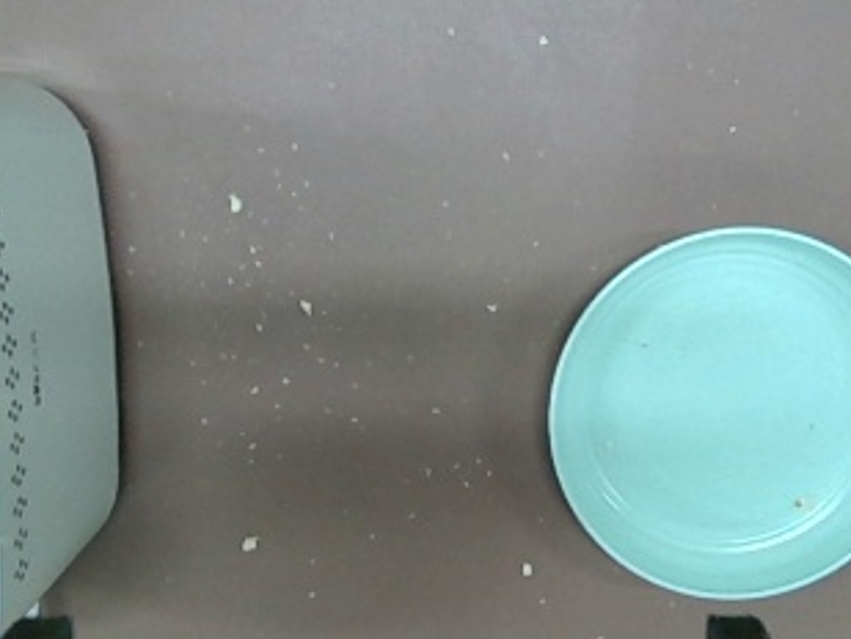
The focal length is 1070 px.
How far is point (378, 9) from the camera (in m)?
0.55
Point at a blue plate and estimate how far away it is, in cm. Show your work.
Pixel: (742, 386)
Edges: (738, 229), (738, 596)
Size in pixels = 596 − 229 = 367 px
Actual size ≈ 19.8 cm
Distance from the camera = focal length × actual size ÷ size in pixels = 1070 × 19.8 ÷ 367 = 57.7 cm
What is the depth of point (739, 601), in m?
0.59
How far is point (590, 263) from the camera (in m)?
0.57
